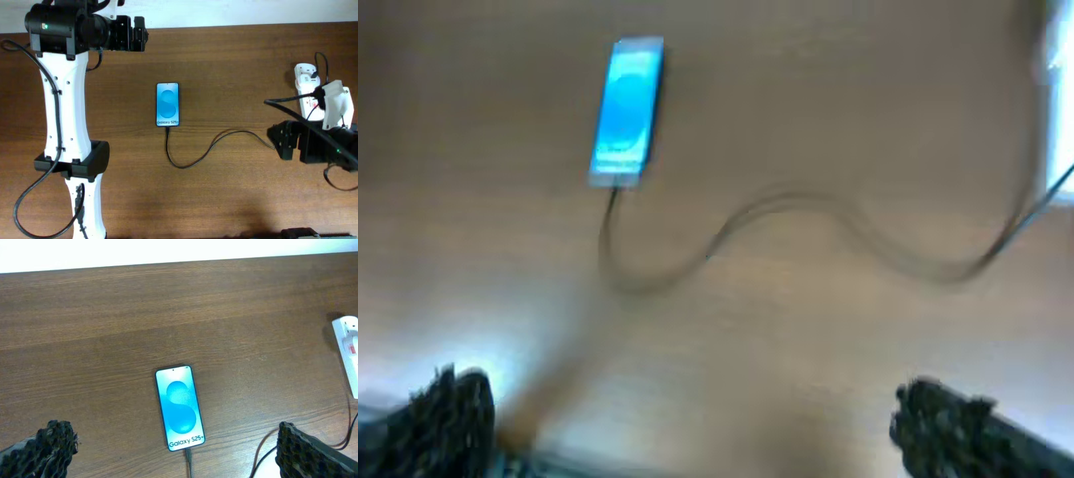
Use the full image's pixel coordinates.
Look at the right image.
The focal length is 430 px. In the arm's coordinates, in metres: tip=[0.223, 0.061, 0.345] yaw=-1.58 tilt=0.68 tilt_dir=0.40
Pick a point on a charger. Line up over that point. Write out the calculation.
Charger: at (1005, 240)
Going straight down, the gripper lands at: (813, 336)
Error right in the image ≈ 0.174 m
Error up in the image ≈ 0.088 m
Image right, in the arm's axes = (cos(yaw), sin(yaw)) = (cos(-1.58), sin(-1.58)) = (-0.009, -1.000)
Image up, in the arm's axes = (-sin(yaw), cos(yaw)) = (1.000, -0.009)
Move = error right · image right + error up · image up = 0.174 · (-0.009, -1.000) + 0.088 · (1.000, -0.009) = (0.086, -0.175) m
Target = tip + move = (0.223, 0.061) + (0.086, -0.175) = (0.309, -0.114) m
Distance to move = √(0.086² + (-0.175)²) = 0.195 m
Lined up already (within 0.02 m)? 0.195 ≥ 0.02, so no
